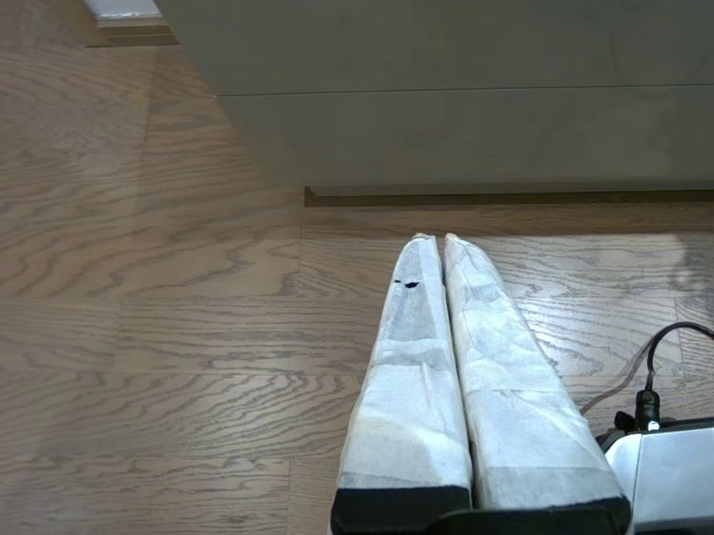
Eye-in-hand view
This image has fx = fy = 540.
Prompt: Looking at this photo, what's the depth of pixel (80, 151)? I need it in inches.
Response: 41.3 in.

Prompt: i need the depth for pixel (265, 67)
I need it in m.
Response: 0.585 m.

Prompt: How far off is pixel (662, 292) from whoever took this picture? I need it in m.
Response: 0.860 m.

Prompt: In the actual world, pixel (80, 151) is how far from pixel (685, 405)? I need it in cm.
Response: 113.6 cm.

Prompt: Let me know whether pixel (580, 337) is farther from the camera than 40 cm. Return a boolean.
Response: True

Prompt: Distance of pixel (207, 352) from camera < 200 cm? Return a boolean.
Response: True

